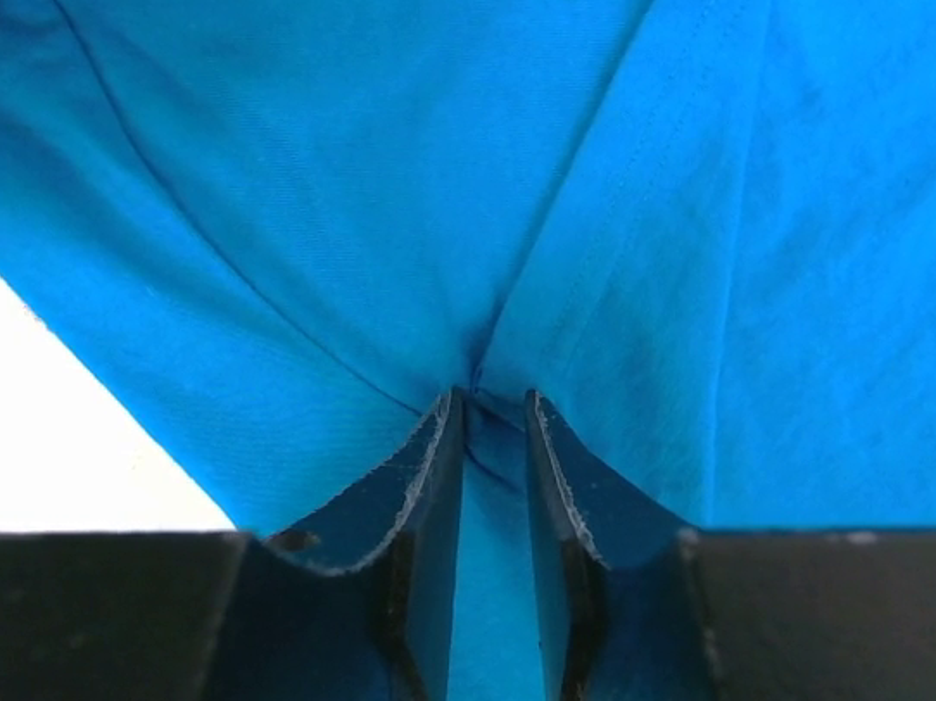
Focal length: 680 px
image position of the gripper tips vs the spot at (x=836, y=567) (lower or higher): higher
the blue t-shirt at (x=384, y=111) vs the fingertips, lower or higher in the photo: higher
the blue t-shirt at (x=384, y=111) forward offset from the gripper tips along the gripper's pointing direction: 5 cm
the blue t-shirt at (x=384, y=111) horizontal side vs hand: left
